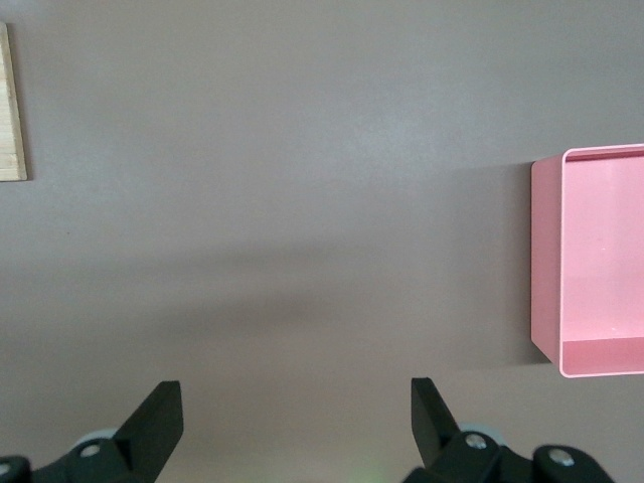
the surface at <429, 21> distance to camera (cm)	58.3
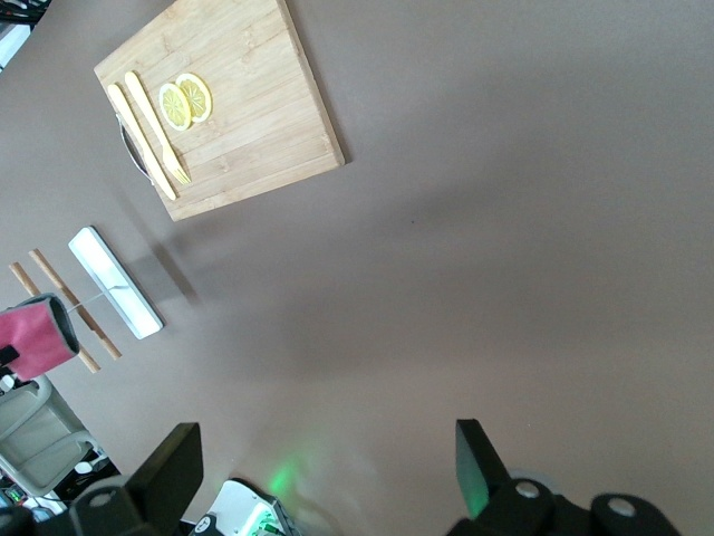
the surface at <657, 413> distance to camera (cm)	47.8
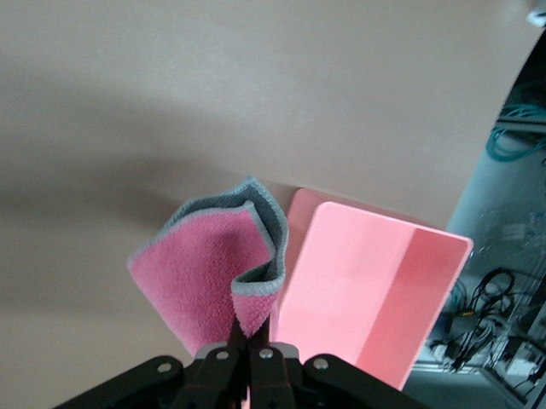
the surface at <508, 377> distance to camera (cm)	184.3
